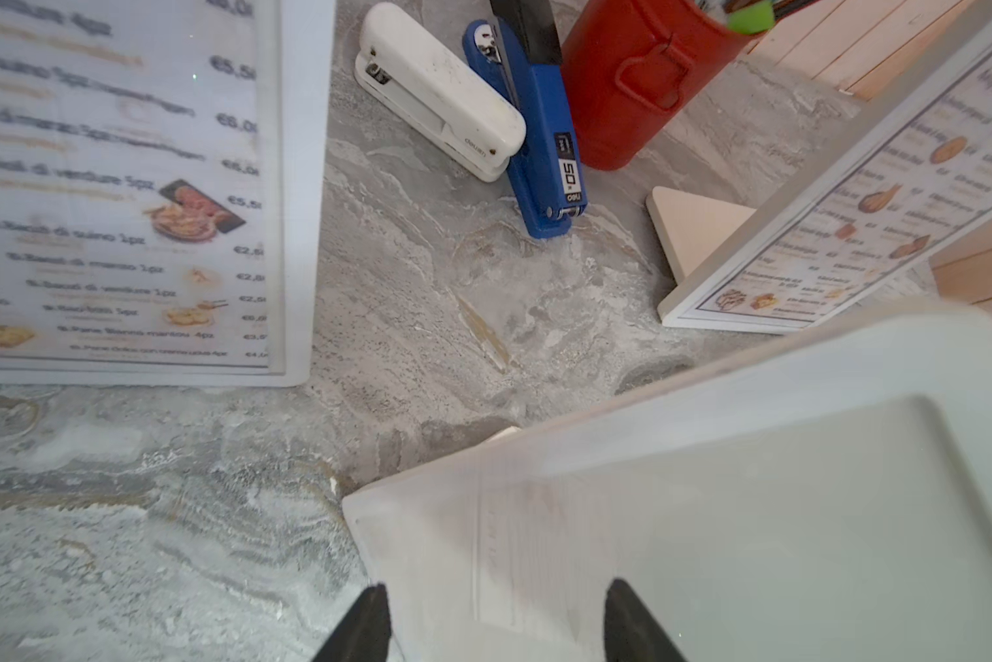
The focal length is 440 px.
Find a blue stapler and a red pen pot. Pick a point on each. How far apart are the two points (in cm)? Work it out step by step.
Blue stapler: at (513, 52), depth ≈ 26.8 cm
Red pen pot: at (647, 50), depth ≈ 24.5 cm
Gap in the image plane ≈ 7.5 cm
Depth gap = 26.8 − 24.5 = 2.3 cm
Distance = √(gap in the image plane² + depth gap²) = √(7.5² + 2.3²) = 7.8 cm
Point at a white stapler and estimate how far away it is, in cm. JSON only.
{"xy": [412, 74], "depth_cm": 24.4}
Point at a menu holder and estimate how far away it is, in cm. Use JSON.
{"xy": [103, 169], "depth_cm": 10.8}
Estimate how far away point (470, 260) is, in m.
0.269
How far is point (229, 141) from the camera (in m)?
0.107
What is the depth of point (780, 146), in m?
0.438
